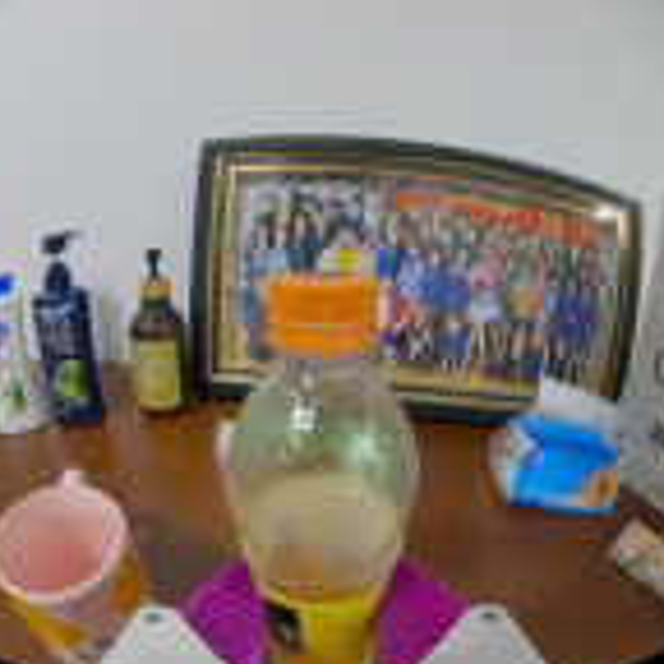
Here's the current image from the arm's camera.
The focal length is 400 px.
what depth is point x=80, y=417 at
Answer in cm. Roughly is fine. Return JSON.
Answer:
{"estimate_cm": 43}
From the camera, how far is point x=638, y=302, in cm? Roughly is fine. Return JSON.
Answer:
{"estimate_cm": 45}
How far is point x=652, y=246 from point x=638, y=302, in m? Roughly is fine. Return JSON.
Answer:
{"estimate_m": 0.17}
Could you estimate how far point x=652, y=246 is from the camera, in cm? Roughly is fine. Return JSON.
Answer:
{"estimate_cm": 51}
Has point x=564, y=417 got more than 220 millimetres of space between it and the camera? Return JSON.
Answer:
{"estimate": true}
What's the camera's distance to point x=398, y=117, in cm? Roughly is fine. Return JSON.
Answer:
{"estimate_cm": 51}
